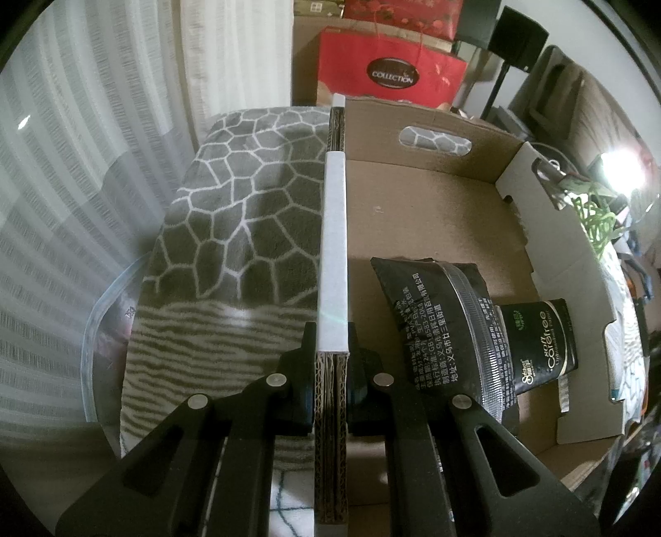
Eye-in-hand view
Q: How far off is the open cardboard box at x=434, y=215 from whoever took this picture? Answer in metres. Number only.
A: 0.180
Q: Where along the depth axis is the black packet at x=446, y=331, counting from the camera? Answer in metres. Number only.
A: 0.095
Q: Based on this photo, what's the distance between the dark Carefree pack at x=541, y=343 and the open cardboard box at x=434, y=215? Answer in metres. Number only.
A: 0.120
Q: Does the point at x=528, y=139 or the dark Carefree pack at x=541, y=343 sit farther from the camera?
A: point at x=528, y=139
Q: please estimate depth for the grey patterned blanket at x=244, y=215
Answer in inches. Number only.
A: 6.7
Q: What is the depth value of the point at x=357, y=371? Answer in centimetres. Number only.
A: 8.2
